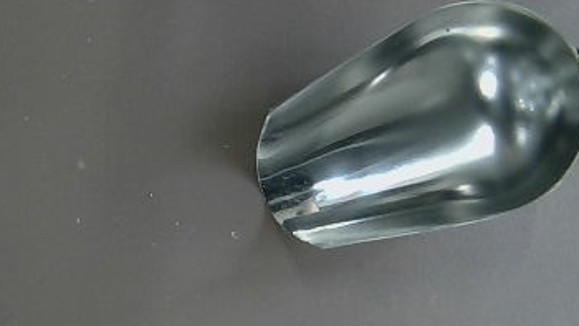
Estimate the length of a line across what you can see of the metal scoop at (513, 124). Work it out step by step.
Real size ≈ 9.4 cm
Edge pixels: (453, 5), (547, 191)
Size in the image = √((547 - 453)² + (191 - 5)²) = 208 px
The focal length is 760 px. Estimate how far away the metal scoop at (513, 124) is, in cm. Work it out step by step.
Depth = focal length × real size / size in the image = 760 × 9.4 / 208 = 34.3 cm
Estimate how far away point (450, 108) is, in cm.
34.5
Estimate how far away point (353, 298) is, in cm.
36.7
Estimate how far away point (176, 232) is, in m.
0.37
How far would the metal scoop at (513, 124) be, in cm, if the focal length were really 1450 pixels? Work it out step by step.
Depth = focal length × real size / size in the image = 1450 × 9.4 / 208 = 65.5 cm
